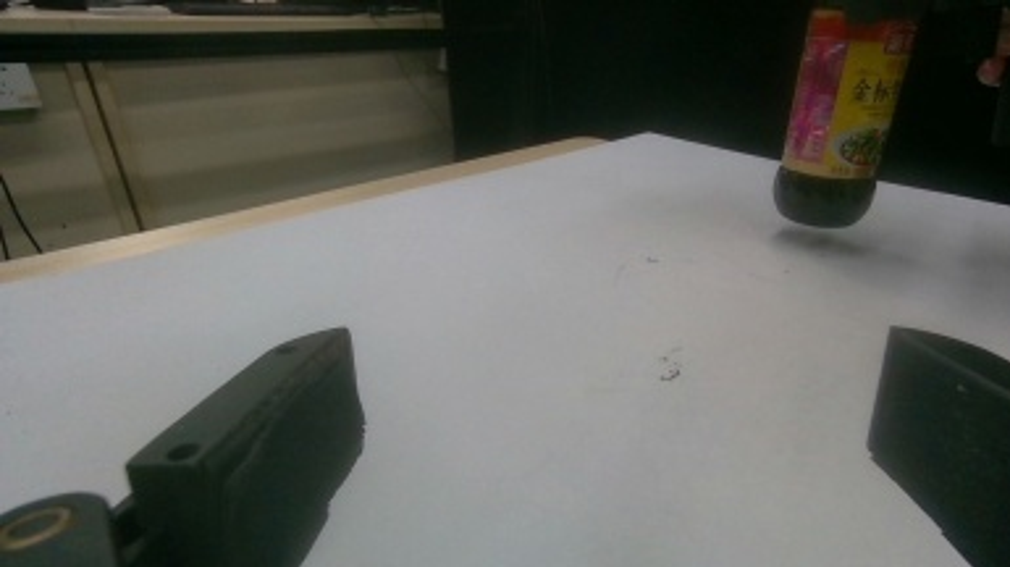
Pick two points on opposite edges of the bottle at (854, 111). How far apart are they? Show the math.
True span ~ 5.7 cm
Endpoints: (795, 99), (890, 119)
Span in pixels = sqrt((890 - 795)**2 + (119 - 99)**2) = 97 px
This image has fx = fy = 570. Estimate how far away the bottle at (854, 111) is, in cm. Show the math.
Distance = focal length * true span / span in pixels = 570 * 5.7 / 97 = 33.5 cm
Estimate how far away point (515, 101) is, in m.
1.459
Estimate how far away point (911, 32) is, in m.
0.327
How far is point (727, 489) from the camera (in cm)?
20.5
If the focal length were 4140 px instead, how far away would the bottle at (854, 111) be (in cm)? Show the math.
Distance = focal length * true span / span in pixels = 4140 * 5.7 / 97 = 243.3 cm
